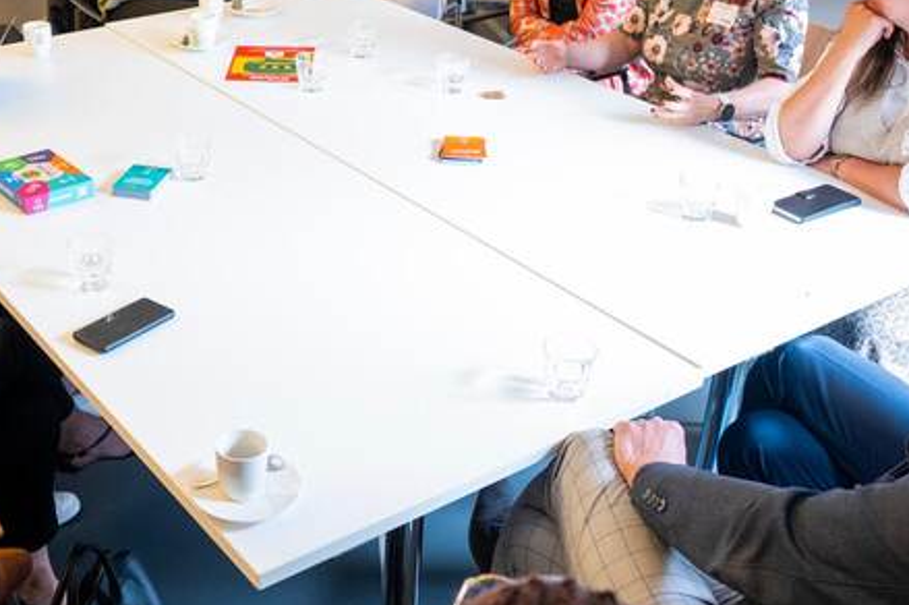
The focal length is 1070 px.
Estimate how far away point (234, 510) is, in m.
1.421
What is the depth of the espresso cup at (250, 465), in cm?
140.7
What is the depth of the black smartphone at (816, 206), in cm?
216.4
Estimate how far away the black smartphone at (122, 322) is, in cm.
178.9
